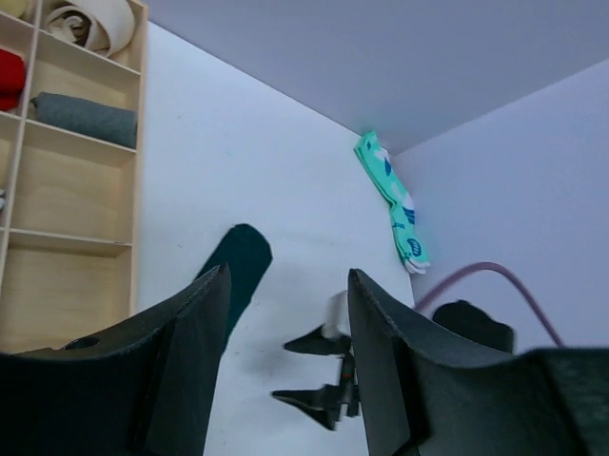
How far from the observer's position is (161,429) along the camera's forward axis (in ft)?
0.26

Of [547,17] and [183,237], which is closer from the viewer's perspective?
[183,237]

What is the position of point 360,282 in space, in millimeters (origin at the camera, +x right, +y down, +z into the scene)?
(19, 17, 124)

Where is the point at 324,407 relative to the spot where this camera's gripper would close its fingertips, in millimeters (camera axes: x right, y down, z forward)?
(26, 142, 185)

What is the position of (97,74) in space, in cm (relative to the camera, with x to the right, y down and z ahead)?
(-24.9, -18.9, 44.7)

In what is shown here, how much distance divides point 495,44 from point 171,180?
60.5 cm

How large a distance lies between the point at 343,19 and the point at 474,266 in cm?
59.2

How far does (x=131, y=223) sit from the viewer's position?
1.328 feet

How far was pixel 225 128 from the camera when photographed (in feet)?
1.96

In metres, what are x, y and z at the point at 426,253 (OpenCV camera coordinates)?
(0.310, 0.057, 0.932)

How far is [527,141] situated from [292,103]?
1.695 ft

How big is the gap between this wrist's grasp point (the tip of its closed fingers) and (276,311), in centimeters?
44.1

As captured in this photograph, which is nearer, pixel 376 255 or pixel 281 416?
pixel 281 416

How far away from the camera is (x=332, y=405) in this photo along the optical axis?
1.085 ft

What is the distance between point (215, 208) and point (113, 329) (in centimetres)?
46.9

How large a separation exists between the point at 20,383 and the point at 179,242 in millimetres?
459

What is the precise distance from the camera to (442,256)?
2.965 feet

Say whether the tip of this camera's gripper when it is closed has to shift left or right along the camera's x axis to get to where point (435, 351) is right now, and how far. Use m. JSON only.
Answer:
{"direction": "right", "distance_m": 0.031}

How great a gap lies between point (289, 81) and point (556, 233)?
611 mm

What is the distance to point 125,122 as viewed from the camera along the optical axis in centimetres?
40.7

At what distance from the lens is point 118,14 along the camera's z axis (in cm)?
44.4

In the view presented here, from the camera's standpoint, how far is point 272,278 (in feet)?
1.93

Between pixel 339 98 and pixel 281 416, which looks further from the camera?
pixel 339 98

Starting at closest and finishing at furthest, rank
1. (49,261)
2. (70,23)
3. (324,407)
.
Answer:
(324,407), (49,261), (70,23)

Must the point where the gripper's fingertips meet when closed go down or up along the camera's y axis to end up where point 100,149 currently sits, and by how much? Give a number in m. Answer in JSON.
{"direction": "up", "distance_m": 0.107}

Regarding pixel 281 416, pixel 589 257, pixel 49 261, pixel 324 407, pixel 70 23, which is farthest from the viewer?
pixel 589 257

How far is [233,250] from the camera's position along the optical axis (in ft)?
1.77
